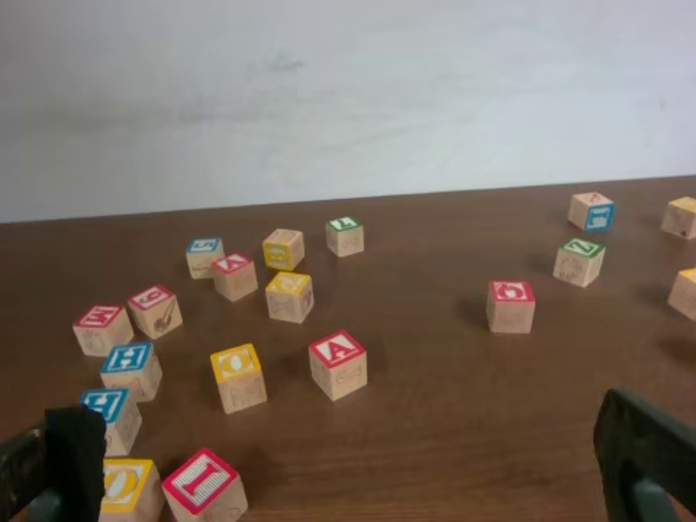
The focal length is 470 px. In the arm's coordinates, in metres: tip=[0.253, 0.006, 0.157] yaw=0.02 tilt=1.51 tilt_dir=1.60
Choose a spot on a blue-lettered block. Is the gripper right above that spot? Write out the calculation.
Blue-lettered block: pixel (129, 370)
Going straight down, the gripper lands: below the image
Offset right in the image ≈ -0.151 m
Offset up in the image ≈ 0.180 m
Image right, in the arm's axes = (cos(yaw), sin(yaw)) = (cos(0.02), sin(0.02)) = (1.000, 0.020)
Image up, in the arm's axes = (-sin(yaw), cos(yaw)) = (-0.020, 1.000)
Move = offset right * image right + offset up * image up = -0.151 * (1.000, 0.020) + 0.180 * (-0.020, 1.000) = (-0.155, 0.177) m
Goal = tip + move = (0.253, 0.006) + (-0.155, 0.177) = (0.098, 0.183) m
Distance to move = sqrt((-0.155)^2 + 0.177^2) = 0.235 m
Lined up (within 0.02 m)? 0.235 >= 0.02, so no
